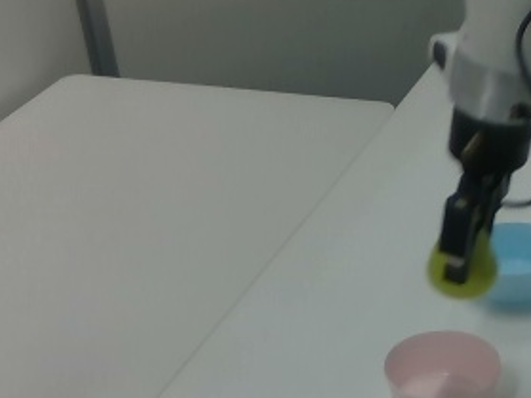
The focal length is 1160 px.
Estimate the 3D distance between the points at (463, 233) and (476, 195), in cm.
3.6
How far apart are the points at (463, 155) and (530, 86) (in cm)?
9.0
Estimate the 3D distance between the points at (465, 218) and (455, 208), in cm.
1.2
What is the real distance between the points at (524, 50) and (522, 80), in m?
0.026
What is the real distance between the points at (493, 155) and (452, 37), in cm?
11.2
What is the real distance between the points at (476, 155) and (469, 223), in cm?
5.9
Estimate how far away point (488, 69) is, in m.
0.951
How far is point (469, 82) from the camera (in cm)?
96.9
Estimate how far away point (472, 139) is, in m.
1.004
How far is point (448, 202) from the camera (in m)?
1.018
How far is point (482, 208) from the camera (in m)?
1.058
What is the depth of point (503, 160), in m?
1.012
